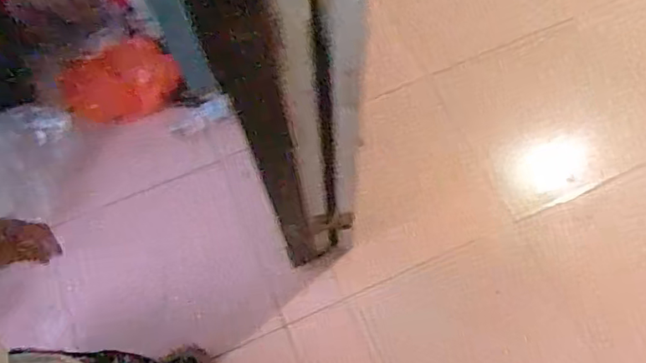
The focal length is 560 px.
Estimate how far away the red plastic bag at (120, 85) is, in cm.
160.8
